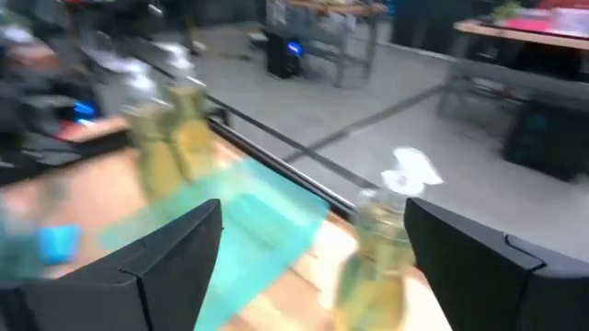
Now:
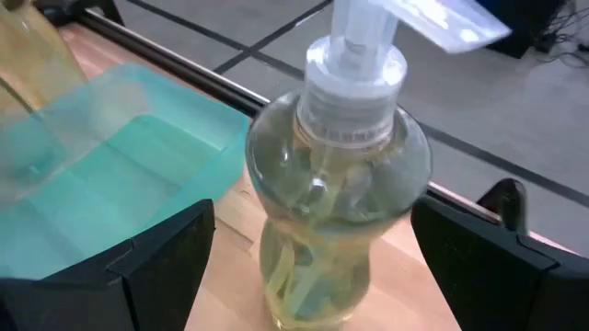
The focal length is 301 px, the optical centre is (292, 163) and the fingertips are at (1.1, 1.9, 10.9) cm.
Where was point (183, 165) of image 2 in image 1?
[272, 232]
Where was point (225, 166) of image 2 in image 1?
[302, 236]
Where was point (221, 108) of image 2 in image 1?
[304, 193]
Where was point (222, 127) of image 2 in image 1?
[301, 206]
